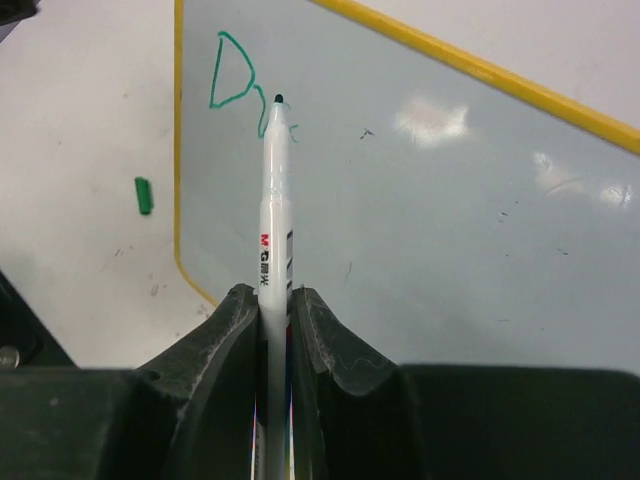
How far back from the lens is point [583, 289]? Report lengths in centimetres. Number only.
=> 19.0
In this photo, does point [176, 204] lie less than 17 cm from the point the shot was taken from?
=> no
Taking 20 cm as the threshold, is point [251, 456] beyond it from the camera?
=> no
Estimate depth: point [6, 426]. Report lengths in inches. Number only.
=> 1.1
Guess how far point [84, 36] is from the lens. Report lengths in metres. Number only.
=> 0.532
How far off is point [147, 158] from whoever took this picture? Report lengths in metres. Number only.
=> 0.467
